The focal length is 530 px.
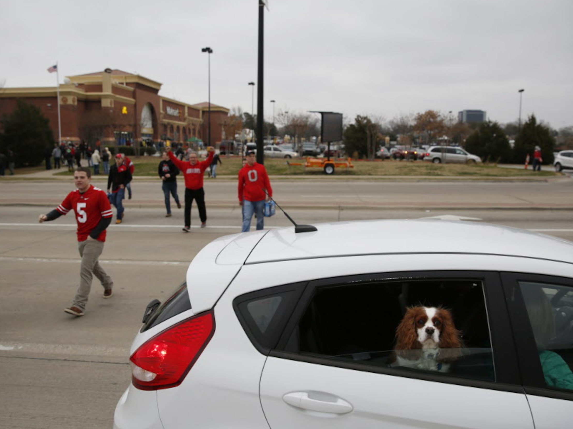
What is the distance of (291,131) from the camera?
240ft

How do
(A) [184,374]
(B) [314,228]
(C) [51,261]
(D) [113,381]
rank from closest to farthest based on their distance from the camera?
(A) [184,374], (B) [314,228], (D) [113,381], (C) [51,261]

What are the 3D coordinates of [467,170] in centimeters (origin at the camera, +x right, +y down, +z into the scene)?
(1059, -257, 3085)

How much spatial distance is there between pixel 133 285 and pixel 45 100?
52.3 m

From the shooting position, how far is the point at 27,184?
25.4 metres

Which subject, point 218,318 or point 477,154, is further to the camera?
point 477,154

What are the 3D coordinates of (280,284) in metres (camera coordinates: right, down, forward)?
(-0.03, 0.30, 2.28)

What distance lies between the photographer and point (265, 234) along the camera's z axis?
3164 millimetres

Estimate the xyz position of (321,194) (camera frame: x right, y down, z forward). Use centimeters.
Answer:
(130, -74, 1928)

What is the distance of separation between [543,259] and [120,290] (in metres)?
6.01

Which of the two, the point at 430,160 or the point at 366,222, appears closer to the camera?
the point at 366,222

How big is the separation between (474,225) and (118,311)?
15.0 feet

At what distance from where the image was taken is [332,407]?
206 centimetres

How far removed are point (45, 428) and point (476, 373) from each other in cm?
308

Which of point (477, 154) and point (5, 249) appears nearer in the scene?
point (5, 249)

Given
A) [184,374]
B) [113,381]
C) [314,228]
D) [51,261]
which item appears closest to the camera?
[184,374]

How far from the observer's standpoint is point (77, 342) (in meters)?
5.34

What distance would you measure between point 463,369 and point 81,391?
10.7 feet

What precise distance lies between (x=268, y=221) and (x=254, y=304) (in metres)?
11.3

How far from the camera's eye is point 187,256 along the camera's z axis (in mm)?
9238

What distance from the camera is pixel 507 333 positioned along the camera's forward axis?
2166 millimetres

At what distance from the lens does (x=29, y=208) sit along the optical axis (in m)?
16.2

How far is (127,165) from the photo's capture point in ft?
44.1
